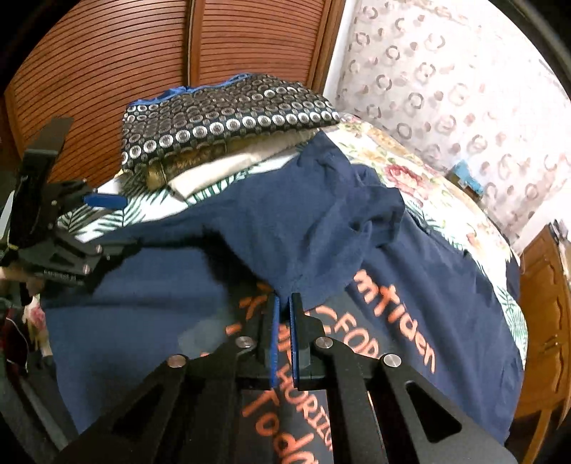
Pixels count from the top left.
How far does the surface at <107, 259> sit from the surface at <453, 207>? Roughly is fine.
Answer:
Somewhere around 124 cm.
How far away from the viewer does the surface at <454, 271> sit? Roughly is fine.
Answer:
Looks like 24 cm.
Find the real distance, not the image one, between the surface at <111, 336> and the surface at <454, 271>. Roughly is fine.
Answer:
Somewhere around 40 cm.
The surface at <453, 207> is it farther from camera than the surface at <344, 92>?
Answer:
no
What's the range from the camera to the surface at <130, 223>? Roughly is fine.
Answer:
Roughly 22 cm.
distance camera the surface at <136, 258>
Roughly is fine.
Answer:
Maybe 19 cm.
camera distance: the surface at <111, 336> less than the surface at <107, 259>?
Answer:
yes
